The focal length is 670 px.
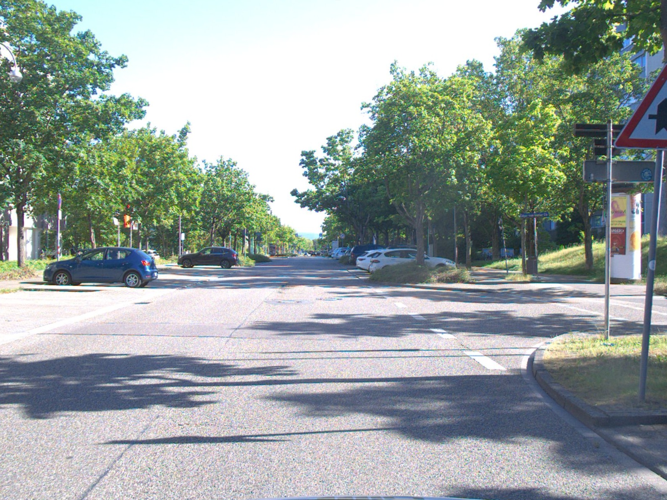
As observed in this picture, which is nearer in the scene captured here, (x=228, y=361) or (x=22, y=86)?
(x=228, y=361)

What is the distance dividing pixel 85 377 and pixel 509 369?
5.18 metres

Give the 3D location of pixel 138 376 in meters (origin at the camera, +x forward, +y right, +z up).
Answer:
(7.88, -2.28, -1.41)

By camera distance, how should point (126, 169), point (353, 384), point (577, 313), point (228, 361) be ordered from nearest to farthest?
point (353, 384) < point (228, 361) < point (577, 313) < point (126, 169)

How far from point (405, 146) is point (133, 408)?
71.5 feet

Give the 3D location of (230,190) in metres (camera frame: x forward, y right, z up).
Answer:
(78.01, -11.90, 6.61)

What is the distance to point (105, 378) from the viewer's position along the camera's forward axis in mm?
7793

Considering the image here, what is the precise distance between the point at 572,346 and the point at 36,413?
7.41m

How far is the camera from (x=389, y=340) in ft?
36.9

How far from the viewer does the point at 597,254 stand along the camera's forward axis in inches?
1597

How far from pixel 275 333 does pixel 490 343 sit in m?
3.69

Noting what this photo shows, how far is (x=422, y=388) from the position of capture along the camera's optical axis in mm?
7441

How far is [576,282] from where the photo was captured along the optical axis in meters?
28.5

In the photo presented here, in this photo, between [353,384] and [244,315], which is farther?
[244,315]

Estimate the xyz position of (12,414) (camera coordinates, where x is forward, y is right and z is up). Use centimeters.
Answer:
(615, -293, -143)

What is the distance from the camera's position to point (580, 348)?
9719 millimetres

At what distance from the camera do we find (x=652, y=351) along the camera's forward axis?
9.18 meters

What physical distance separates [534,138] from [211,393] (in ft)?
89.1

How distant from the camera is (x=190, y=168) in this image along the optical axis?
149ft

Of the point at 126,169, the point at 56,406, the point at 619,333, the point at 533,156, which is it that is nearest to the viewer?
the point at 56,406

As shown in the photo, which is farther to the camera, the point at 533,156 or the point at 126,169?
the point at 126,169

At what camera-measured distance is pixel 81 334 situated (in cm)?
1190

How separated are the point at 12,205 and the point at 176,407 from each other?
21.6 m
